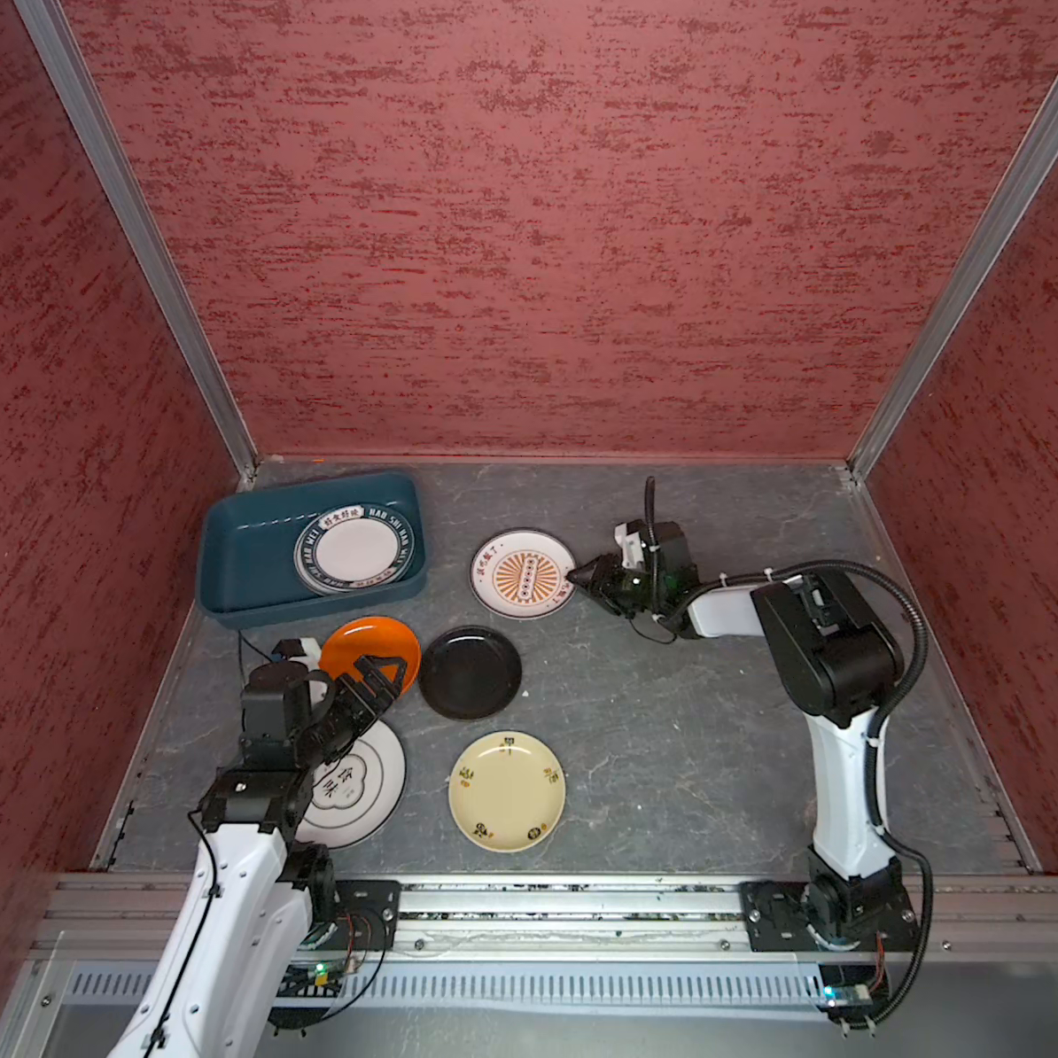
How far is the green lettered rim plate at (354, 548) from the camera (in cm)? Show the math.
Physical span ≈ 19.7 cm
Edges: (294, 548), (415, 548)
Span in the image = 415 - 294 = 121 px
Focal length ≈ 640 px
Depth = focal length * physical span / span in the image = 640 * 19.7 / 121 = 104.2 cm
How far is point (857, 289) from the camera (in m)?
1.015
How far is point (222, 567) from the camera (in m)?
1.065
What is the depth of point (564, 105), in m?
0.802
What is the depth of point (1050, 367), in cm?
84.1
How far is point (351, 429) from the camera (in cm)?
124.0
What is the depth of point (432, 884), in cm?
78.6
